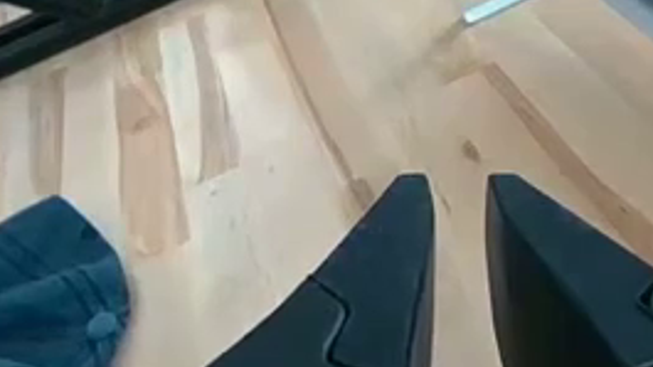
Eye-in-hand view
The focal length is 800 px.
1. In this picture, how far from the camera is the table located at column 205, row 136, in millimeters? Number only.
581
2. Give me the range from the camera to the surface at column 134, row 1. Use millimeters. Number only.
763
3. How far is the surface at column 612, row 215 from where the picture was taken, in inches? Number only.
15.7
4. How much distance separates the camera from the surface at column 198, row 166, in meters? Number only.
0.559
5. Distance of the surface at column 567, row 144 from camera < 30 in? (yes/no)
yes
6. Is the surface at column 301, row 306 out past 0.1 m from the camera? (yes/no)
no
